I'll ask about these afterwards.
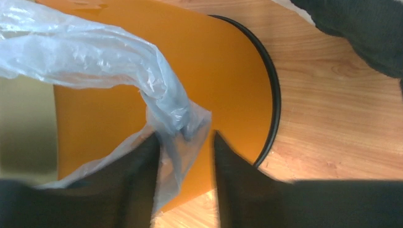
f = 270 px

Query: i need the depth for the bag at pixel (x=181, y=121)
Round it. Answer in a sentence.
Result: Seen from the camera, the bag at pixel (x=181, y=121) lies at a depth of 12 cm.
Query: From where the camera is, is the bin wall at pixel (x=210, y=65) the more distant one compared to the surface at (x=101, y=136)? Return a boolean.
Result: True
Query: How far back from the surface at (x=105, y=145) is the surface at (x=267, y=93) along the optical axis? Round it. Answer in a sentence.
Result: The range offset of the surface at (x=267, y=93) beyond the surface at (x=105, y=145) is 15 cm.
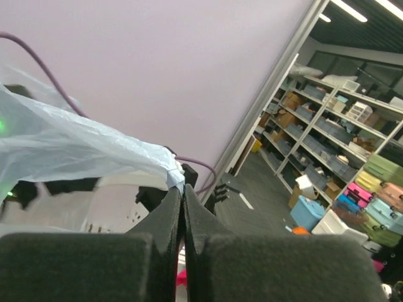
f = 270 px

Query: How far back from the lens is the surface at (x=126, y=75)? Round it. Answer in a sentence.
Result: From the lens, the surface at (x=126, y=75) is about 69 cm away.
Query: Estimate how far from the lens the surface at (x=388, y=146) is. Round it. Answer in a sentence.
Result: The distance between the camera and the surface at (x=388, y=146) comes out to 354 cm.
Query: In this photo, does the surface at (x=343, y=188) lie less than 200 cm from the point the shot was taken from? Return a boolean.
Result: False
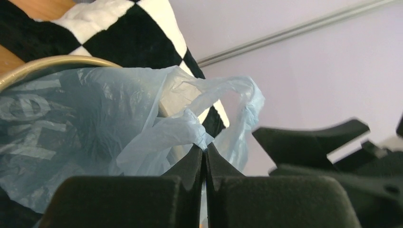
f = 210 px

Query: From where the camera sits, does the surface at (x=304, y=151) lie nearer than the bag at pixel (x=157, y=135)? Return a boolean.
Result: False
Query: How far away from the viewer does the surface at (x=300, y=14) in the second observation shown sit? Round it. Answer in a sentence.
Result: The depth at the surface at (x=300, y=14) in the second observation shown is 70 cm.
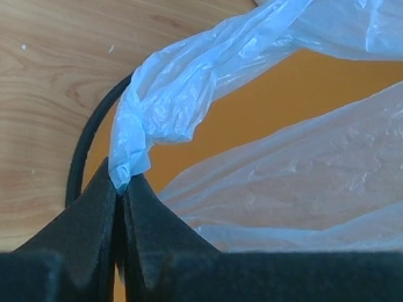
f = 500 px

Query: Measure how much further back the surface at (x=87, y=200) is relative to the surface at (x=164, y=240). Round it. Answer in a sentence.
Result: The depth of the surface at (x=87, y=200) minus the depth of the surface at (x=164, y=240) comes out to 2 cm.
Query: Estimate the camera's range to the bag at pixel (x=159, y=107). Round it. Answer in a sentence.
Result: The depth of the bag at pixel (x=159, y=107) is 14 cm.
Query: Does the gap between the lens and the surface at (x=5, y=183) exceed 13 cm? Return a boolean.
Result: True
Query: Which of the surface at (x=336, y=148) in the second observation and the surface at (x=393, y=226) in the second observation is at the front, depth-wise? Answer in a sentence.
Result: Between the surface at (x=336, y=148) in the second observation and the surface at (x=393, y=226) in the second observation, the lens is nearest to the surface at (x=393, y=226) in the second observation.
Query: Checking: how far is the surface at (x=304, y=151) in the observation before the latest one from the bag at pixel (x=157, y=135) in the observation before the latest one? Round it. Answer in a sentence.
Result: The straight-line distance between the surface at (x=304, y=151) in the observation before the latest one and the bag at pixel (x=157, y=135) in the observation before the latest one is 15 cm.
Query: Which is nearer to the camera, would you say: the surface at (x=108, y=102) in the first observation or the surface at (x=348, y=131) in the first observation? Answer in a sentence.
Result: Checking the surface at (x=108, y=102) in the first observation against the surface at (x=348, y=131) in the first observation, the one with less depth is the surface at (x=108, y=102) in the first observation.
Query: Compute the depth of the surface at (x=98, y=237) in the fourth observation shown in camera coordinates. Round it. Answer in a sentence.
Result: The range from the camera to the surface at (x=98, y=237) in the fourth observation shown is 9 cm.
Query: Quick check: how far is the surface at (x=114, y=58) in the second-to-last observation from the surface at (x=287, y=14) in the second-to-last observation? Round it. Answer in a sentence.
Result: The Euclidean distance from the surface at (x=114, y=58) in the second-to-last observation to the surface at (x=287, y=14) in the second-to-last observation measures 62 cm.
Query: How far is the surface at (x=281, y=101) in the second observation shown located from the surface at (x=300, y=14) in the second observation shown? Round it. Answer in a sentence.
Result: The vector from the surface at (x=281, y=101) in the second observation shown to the surface at (x=300, y=14) in the second observation shown has a length of 550 cm.
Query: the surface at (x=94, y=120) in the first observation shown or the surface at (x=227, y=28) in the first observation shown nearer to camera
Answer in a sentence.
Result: Between the surface at (x=94, y=120) in the first observation shown and the surface at (x=227, y=28) in the first observation shown, the one closer to the camera is the surface at (x=94, y=120) in the first observation shown.
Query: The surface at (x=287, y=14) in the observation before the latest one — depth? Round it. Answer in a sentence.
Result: The distance between the lens and the surface at (x=287, y=14) in the observation before the latest one is 71 cm.
